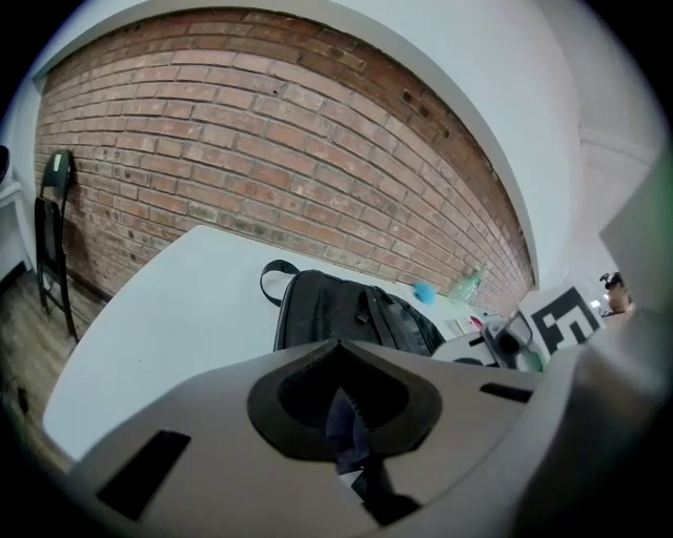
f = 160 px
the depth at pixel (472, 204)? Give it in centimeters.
Approximately 57 cm.
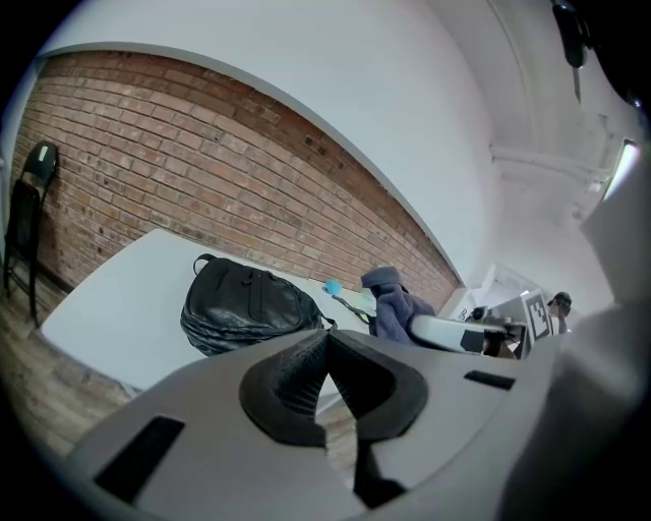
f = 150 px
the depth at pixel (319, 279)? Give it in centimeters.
Approximately 93 cm.
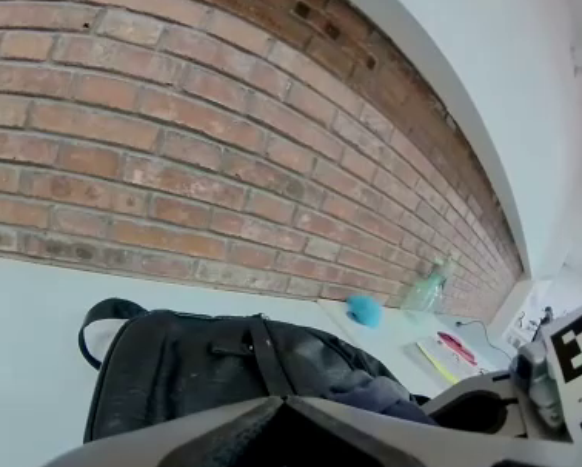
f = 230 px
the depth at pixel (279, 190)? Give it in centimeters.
Approximately 51 cm.
